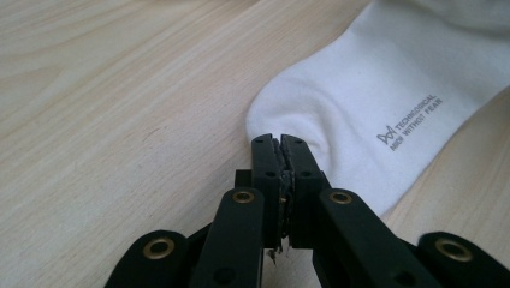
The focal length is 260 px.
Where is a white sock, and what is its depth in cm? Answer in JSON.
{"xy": [375, 99], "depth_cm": 13.7}
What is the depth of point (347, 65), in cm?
14.4
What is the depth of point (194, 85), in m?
0.132
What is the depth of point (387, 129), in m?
0.130
